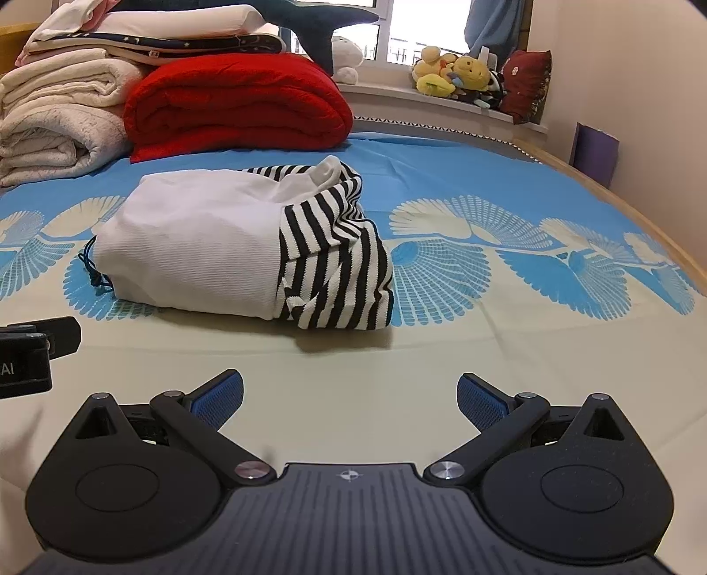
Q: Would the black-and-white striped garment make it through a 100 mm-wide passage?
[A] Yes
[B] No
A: A
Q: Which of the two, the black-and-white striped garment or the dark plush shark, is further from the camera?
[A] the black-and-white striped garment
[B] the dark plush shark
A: B
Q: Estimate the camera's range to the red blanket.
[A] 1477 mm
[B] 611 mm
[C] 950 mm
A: B
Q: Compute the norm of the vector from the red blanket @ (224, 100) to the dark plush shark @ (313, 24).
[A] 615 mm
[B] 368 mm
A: B
